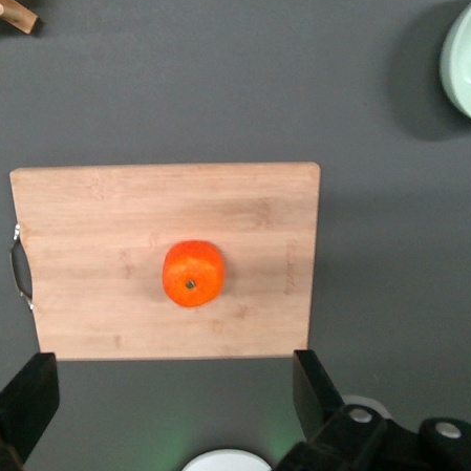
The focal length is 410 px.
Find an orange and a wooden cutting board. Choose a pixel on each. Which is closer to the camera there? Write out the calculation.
Orange: at (193, 271), depth ≈ 40.9 cm
Wooden cutting board: at (100, 227), depth ≈ 45.4 cm
Comparison: 40.9 < 45.4
Answer: orange
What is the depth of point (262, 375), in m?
0.530
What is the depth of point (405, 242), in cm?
47.5
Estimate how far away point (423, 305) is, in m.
0.501
